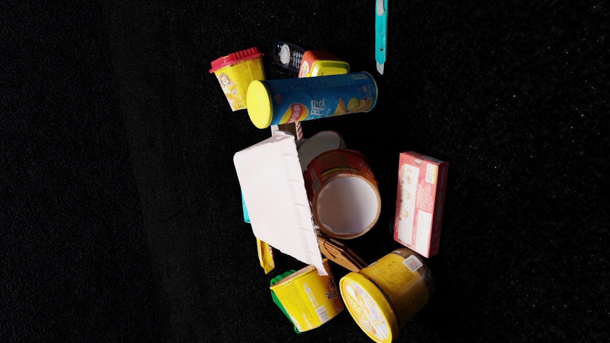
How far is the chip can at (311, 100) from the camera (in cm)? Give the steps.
Edge pixels: (247, 105), (378, 95)
Physical size across the line of sight ~ 21.0 cm
Apparent size = sqrt((378 - 247)**2 + (105 - 95)**2) = 131 px
Focal length ~ 440 px
Distance = focal length * physical size / apparent size = 440 * 21.0 / 131 = 70.5 cm
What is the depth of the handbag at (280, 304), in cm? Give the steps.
Edge pixels: (291, 269), (298, 333)
Physical size across the line of sight ~ 15.6 cm
Apparent size = sqrt((298 - 291)**2 + (333 - 269)**2) = 64 px
Distance = focal length * physical size / apparent size = 440 * 15.6 / 64 = 107.2 cm
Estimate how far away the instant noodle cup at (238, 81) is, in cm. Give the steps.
Edge pixels: (216, 59), (245, 108)
Physical size across the line of sight ~ 13.5 cm
Apparent size = sqrt((245 - 216)**2 + (108 - 59)**2) = 57 px
Distance = focal length * physical size / apparent size = 440 * 13.5 / 57 = 104.2 cm
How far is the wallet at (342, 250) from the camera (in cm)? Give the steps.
Edge pixels: (316, 235), (367, 266)
Physical size across the line of sight ~ 11.4 cm
Apparent size = sqrt((367 - 316)**2 + (266 - 235)**2) = 60 px
Distance = focal length * physical size / apparent size = 440 * 11.4 / 60 = 83.6 cm
